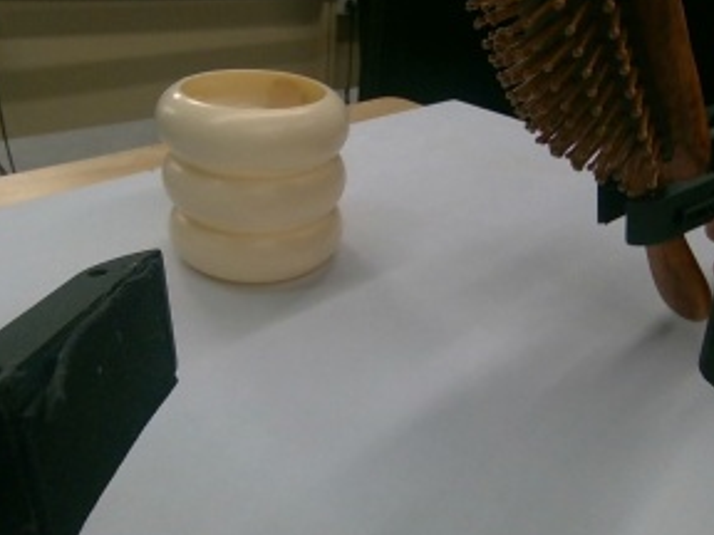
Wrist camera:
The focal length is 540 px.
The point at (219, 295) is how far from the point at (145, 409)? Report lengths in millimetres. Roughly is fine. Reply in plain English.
~219 millimetres
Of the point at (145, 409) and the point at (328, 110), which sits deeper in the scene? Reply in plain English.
The point at (328, 110) is further away.
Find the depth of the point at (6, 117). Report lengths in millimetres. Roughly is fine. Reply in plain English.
1336 millimetres from the camera.
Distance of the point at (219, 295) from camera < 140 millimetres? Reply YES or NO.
NO
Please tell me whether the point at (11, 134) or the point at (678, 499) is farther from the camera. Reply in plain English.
The point at (11, 134).
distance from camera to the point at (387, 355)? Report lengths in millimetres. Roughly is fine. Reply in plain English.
Maybe 267 millimetres.
